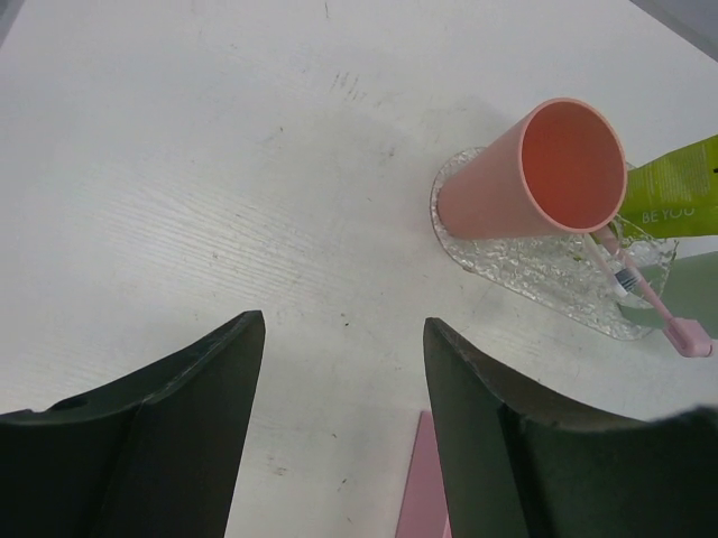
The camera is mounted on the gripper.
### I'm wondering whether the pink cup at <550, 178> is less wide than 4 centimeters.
nope

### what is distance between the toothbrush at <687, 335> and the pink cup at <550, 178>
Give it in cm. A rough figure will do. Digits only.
15

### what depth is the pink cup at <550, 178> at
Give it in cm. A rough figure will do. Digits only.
34

